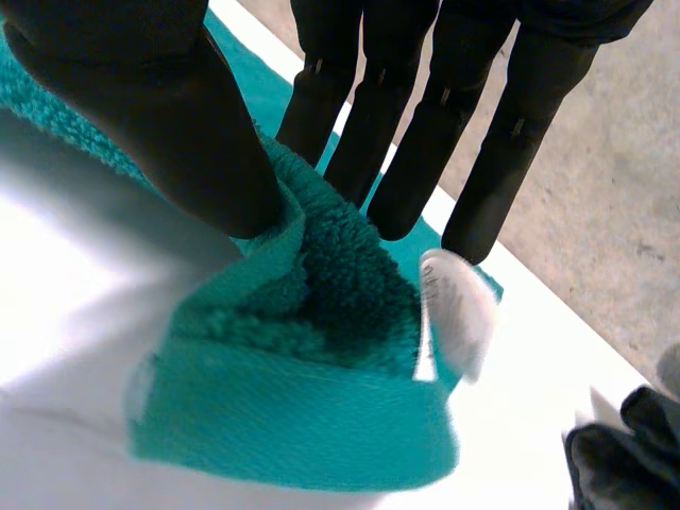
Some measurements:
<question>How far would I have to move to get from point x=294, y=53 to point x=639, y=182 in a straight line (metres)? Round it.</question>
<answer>~0.48 metres.</answer>
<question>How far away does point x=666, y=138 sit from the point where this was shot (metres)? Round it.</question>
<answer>~0.44 metres.</answer>
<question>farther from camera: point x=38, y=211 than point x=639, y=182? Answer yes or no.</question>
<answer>No.</answer>
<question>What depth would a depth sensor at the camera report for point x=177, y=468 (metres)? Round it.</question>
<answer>~0.12 metres.</answer>
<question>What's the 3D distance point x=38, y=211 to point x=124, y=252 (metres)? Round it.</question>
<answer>~0.03 metres.</answer>
